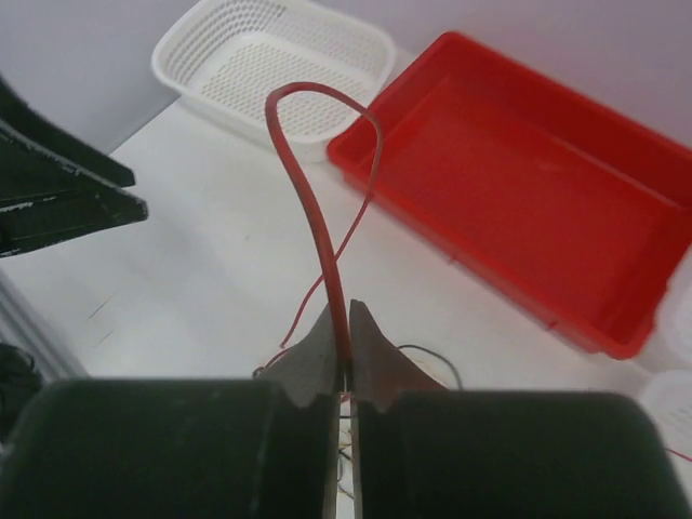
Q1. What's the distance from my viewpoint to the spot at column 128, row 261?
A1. It's about 603 mm away.

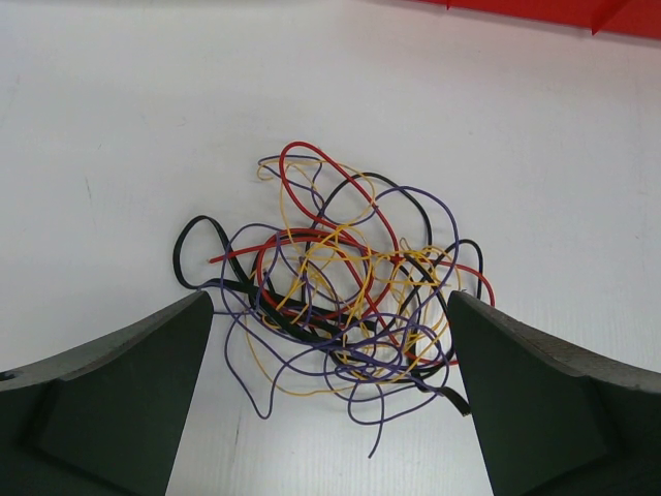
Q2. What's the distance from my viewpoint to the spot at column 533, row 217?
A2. It's about 347 mm away.

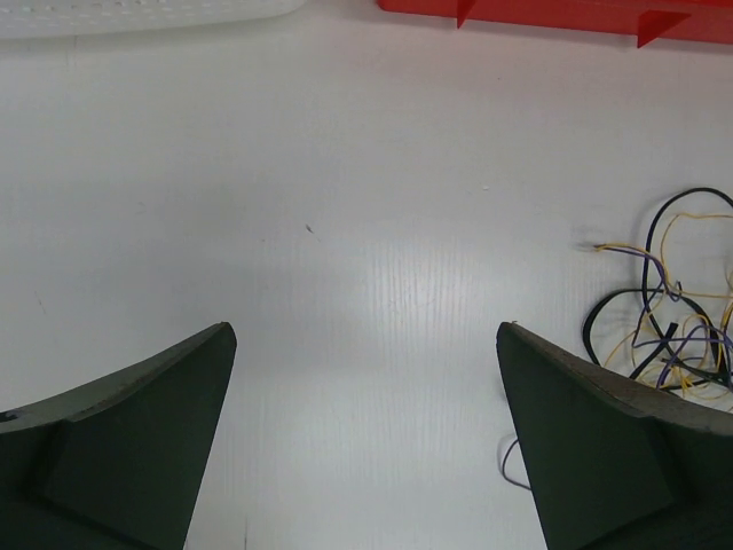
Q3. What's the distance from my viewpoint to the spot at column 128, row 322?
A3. It's about 313 mm away.

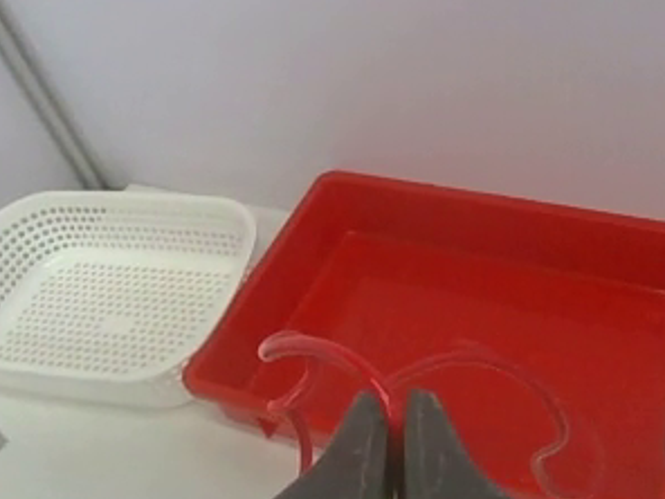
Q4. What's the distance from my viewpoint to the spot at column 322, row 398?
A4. It's about 819 mm away.

